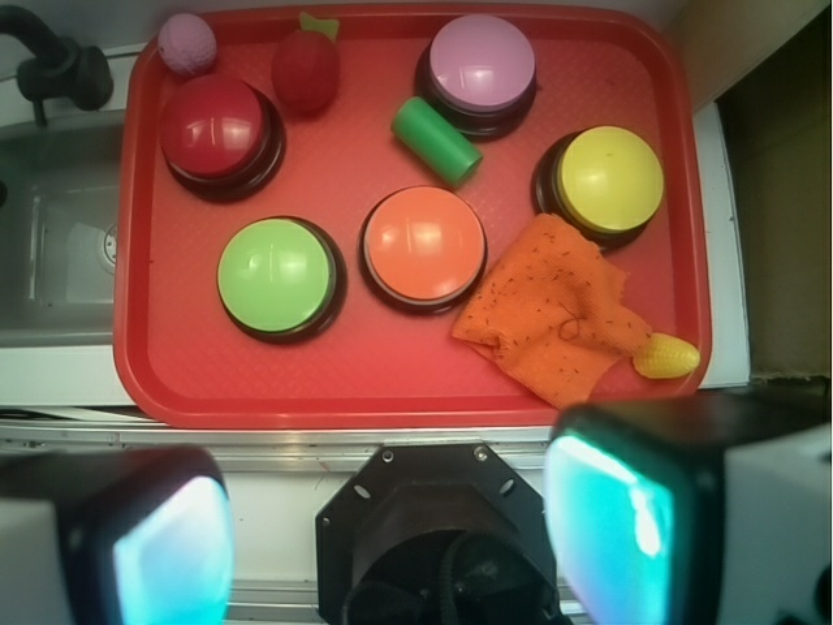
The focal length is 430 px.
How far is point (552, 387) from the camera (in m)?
0.283
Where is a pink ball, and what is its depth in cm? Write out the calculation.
Location: (186, 43)
Endpoints: (166, 65), (207, 24)
Apparent span = √((207 − 166)² + (65 − 24)²) = 58 px
Actual span ≈ 4.1 cm
Depth = focal length × actual span / apparent span = 430 × 4.1 / 58 = 30.4 cm
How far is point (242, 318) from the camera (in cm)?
27.1
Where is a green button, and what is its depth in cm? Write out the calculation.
Location: (276, 276)
Endpoints: (233, 316), (314, 235)
Apparent span = √((314 − 233)² + (316 − 235)²) = 115 px
Actual span ≈ 7.3 cm
Depth = focal length × actual span / apparent span = 430 × 7.3 / 115 = 27.3 cm
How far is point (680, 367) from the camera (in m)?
0.277
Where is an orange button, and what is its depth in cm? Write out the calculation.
Location: (423, 245)
Endpoints: (378, 204), (467, 292)
Apparent span = √((467 − 378)² + (292 − 204)²) = 125 px
Actual span ≈ 8.0 cm
Depth = focal length × actual span / apparent span = 430 × 8.0 / 125 = 27.5 cm
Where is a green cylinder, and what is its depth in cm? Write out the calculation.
Location: (436, 137)
Endpoints: (400, 109), (470, 173)
Apparent span = √((470 − 400)² + (173 − 109)²) = 95 px
Actual span ≈ 6.5 cm
Depth = focal length × actual span / apparent span = 430 × 6.5 / 95 = 29.4 cm
